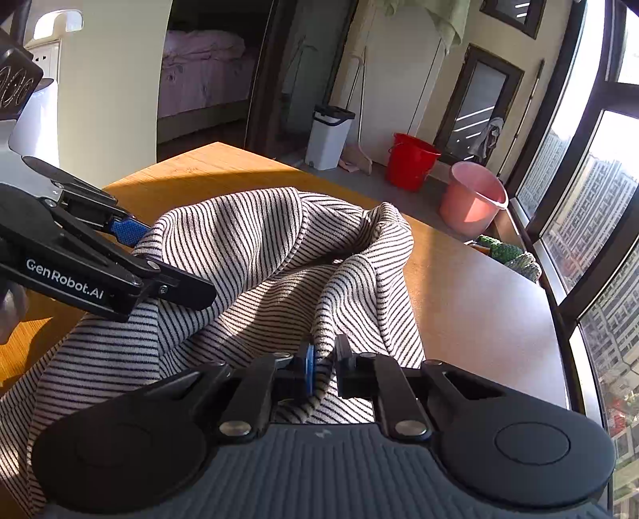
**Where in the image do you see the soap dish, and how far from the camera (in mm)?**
not in this picture

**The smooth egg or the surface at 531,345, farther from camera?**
not found

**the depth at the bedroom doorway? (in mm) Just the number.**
1434

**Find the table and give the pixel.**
471,303

